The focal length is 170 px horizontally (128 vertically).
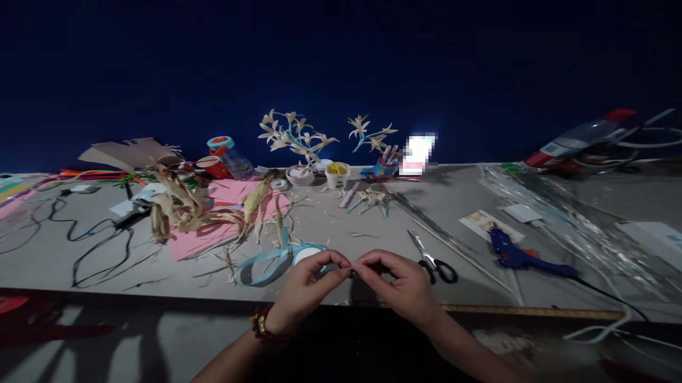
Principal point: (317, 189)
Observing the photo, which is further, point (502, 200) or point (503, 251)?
point (502, 200)

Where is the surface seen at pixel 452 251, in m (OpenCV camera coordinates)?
(0.297, 0.182, 0.366)

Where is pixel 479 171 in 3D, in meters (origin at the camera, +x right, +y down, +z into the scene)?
(0.522, -0.076, 0.536)

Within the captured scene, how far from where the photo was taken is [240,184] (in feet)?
1.88

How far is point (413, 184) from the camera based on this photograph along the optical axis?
20.51 inches

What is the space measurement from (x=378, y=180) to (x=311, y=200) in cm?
23.5

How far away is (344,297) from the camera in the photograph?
1.055 ft

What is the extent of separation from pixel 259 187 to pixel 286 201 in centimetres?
10.6

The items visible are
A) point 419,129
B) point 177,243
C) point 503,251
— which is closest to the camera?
point 503,251

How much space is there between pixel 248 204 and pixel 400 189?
45.6 cm

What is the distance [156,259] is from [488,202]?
0.88 m

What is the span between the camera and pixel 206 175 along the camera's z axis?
627 millimetres

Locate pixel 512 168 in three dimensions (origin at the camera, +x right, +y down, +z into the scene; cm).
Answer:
(62.0, -8.8, 53.0)

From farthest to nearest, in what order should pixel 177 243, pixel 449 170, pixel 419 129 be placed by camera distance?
pixel 419 129, pixel 449 170, pixel 177 243

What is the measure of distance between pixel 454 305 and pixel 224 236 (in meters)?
0.51

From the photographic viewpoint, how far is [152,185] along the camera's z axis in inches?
23.78

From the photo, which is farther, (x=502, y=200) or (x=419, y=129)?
(x=419, y=129)

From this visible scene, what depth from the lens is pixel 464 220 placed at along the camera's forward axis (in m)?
0.42

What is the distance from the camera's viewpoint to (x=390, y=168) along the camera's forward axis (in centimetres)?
47.2

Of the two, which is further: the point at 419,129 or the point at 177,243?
the point at 419,129

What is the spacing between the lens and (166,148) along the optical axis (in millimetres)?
531

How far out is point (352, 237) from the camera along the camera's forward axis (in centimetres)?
40.3

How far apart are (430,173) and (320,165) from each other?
1.196ft
